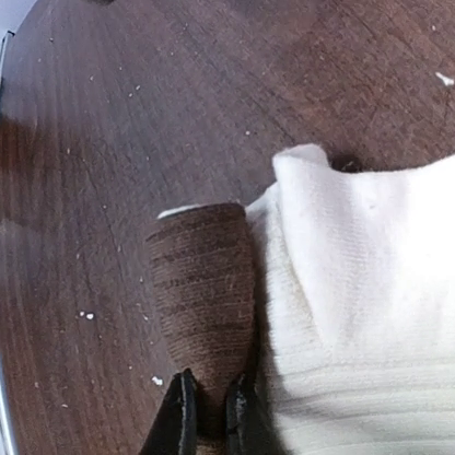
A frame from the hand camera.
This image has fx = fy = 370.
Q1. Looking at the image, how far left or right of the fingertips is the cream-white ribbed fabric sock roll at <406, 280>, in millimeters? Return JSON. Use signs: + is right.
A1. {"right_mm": 43}

